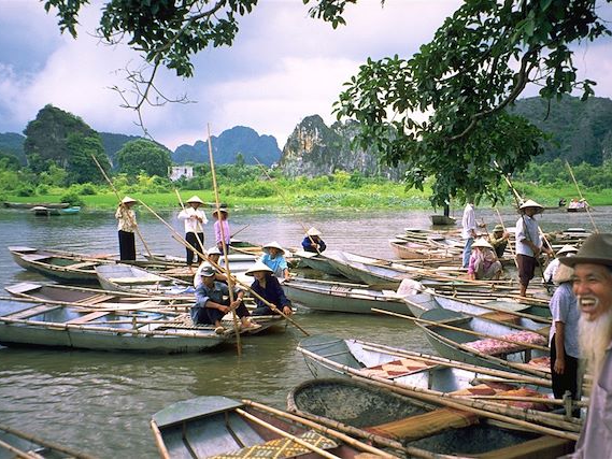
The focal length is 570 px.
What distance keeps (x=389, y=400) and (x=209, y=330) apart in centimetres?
352

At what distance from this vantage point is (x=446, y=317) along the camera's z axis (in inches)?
272

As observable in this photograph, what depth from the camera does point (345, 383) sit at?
4.95 metres

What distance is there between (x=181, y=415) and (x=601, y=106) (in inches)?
3018

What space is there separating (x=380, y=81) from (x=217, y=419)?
2.97 m

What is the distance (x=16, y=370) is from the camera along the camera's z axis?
7.44m

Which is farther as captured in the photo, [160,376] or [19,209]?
[19,209]

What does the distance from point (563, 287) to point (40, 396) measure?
569 centimetres

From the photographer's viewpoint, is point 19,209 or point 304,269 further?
point 19,209

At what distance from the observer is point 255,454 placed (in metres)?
3.81

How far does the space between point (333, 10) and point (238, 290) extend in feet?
17.8

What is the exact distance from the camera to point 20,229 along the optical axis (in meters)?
28.1

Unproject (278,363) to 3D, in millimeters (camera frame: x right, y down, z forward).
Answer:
(-371, 1783, 7591)

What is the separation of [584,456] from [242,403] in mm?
3055

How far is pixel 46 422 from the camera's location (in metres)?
5.90

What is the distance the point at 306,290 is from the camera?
9.94 m

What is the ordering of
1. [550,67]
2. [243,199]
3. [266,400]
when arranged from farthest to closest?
[243,199] → [266,400] → [550,67]

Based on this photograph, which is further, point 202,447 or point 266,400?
point 266,400

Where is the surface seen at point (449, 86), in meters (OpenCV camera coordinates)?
(1.11, -1.11, 4.44)

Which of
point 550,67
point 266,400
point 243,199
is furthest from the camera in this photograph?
point 243,199

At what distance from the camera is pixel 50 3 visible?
142 inches

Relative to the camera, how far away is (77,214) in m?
37.8

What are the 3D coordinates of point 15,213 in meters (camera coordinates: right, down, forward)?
(-19.48, -1.08, 38.28)
